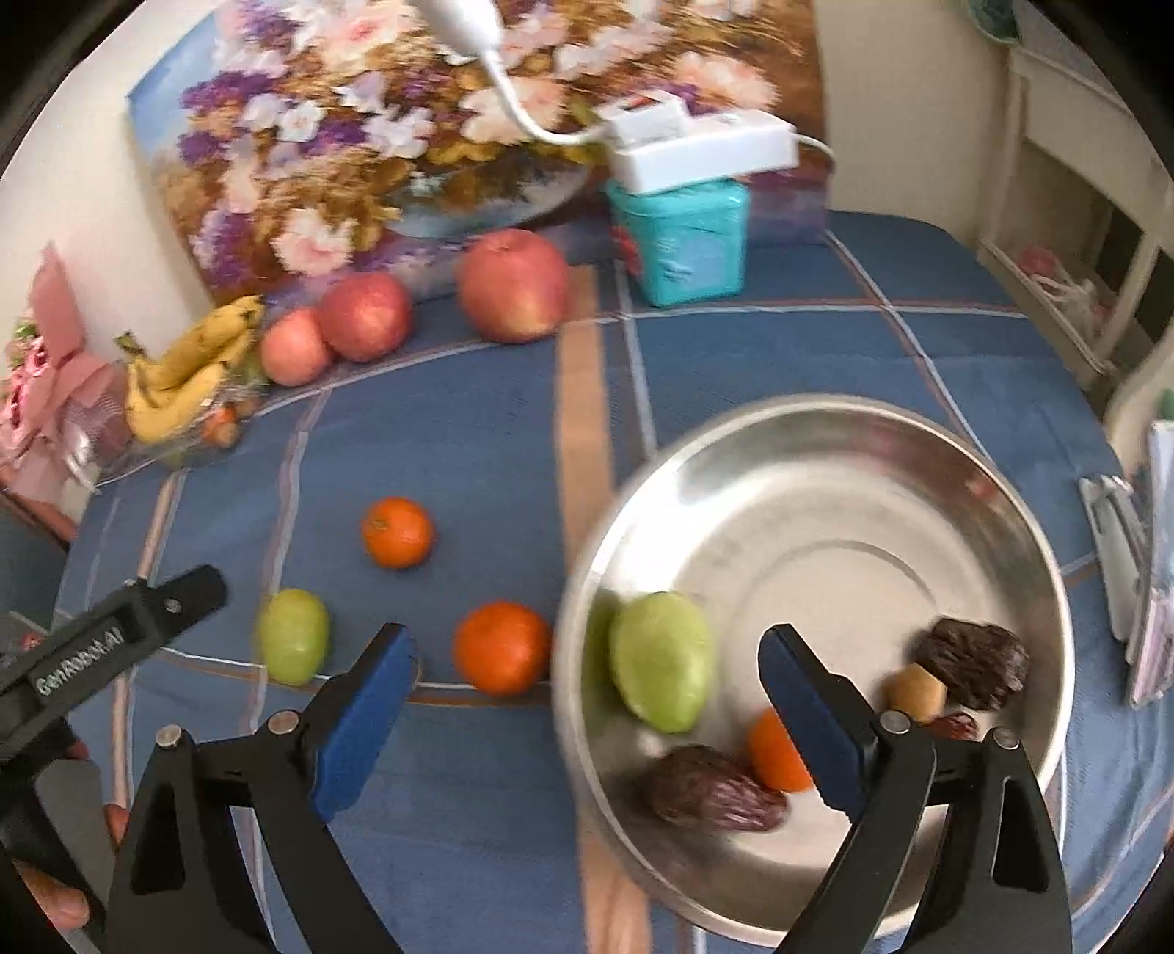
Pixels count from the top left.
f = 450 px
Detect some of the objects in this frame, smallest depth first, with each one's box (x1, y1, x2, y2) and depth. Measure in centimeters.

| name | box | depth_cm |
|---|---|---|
| dried red date | [644, 745, 788, 832] | 12.6 |
| brown nut | [886, 663, 947, 723] | 13.2 |
| green jujube fruit | [610, 592, 715, 733] | 14.9 |
| green jujube fruit | [256, 589, 329, 687] | 18.3 |
| silver metal bowl | [553, 396, 1074, 947] | 18.8 |
| white power strip | [598, 92, 799, 195] | 19.3 |
| teal plastic container | [605, 179, 750, 307] | 24.3 |
| red apple | [459, 229, 570, 343] | 25.0 |
| red apple | [318, 272, 412, 363] | 28.5 |
| red apple | [260, 307, 333, 387] | 30.1 |
| brown nut | [208, 421, 241, 451] | 30.3 |

